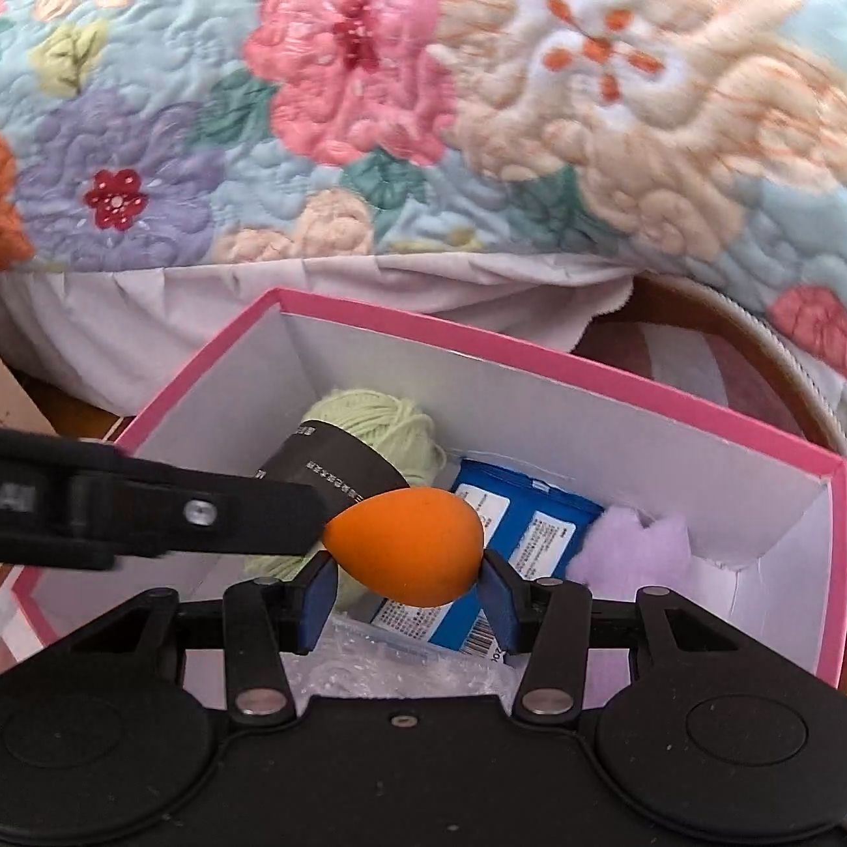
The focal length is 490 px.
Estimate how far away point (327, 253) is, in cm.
25.8
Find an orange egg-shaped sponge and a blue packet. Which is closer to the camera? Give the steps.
Orange egg-shaped sponge: pixel (414, 545), depth ≈ 12.7 cm
Blue packet: pixel (533, 522), depth ≈ 23.0 cm
Comparison: 12.7 < 23.0
Closer to the camera: orange egg-shaped sponge
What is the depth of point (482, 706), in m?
0.057
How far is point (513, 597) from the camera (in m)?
0.100
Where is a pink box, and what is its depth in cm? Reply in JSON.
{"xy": [761, 498], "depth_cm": 16.2}
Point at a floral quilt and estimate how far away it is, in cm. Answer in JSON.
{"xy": [743, 148], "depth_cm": 9.2}
